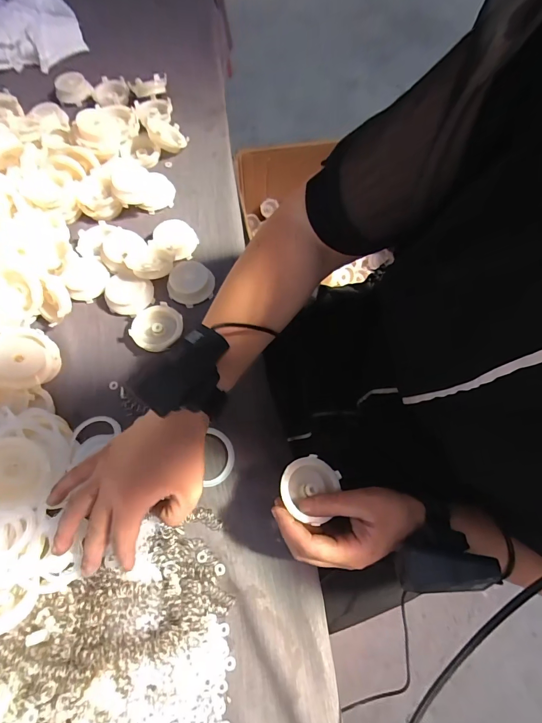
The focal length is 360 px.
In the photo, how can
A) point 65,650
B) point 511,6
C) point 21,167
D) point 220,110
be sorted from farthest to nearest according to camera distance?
point 220,110 > point 21,167 > point 65,650 > point 511,6

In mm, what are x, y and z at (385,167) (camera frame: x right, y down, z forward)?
(77, -130, 253)

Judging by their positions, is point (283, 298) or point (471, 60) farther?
point (283, 298)

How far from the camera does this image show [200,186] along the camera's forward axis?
505mm

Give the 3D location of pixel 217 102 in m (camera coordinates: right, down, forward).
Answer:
(-0.082, -0.393, 0.575)

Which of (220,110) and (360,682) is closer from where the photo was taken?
(220,110)

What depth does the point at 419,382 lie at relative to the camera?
21.57 inches

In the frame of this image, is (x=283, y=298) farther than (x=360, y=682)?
No

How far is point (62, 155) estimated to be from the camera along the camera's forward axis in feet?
1.473

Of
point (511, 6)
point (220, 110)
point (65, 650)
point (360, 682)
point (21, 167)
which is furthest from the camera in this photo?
point (360, 682)

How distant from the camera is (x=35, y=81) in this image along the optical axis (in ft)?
2.032

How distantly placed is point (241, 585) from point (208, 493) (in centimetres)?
8.4

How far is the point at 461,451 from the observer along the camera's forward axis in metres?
0.540

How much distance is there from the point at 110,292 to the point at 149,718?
39.3cm

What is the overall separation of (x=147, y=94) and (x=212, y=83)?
4.42 inches

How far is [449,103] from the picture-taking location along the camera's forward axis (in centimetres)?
21.4

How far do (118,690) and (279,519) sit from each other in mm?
179

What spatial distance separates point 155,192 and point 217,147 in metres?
0.136

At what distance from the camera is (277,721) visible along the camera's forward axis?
26.1 cm

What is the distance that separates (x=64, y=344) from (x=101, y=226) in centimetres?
15.7

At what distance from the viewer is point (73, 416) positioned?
1.168 ft

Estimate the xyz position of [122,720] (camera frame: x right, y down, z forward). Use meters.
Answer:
(-0.115, 0.280, 0.257)

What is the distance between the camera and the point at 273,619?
29.2cm
